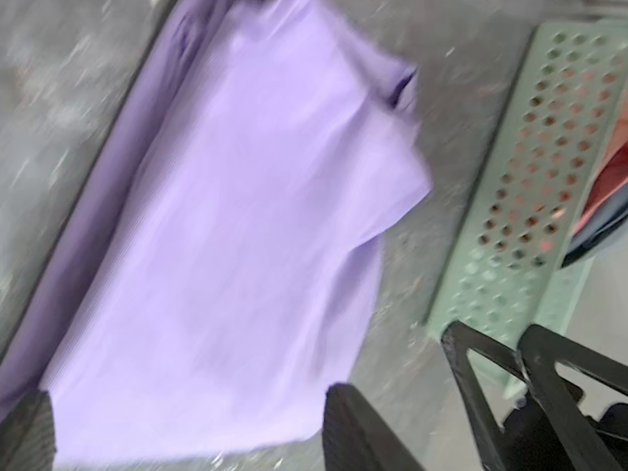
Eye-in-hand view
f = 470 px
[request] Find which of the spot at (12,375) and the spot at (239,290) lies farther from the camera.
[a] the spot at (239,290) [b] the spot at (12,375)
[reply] a
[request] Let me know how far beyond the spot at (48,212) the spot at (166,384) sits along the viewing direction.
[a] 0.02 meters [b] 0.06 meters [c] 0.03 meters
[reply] c
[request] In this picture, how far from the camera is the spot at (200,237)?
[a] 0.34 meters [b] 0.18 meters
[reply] b
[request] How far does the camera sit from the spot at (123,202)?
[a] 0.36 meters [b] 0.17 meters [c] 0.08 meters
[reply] b
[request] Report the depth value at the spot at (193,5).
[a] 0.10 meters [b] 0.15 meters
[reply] b
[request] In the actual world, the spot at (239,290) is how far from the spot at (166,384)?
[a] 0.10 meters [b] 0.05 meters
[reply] b
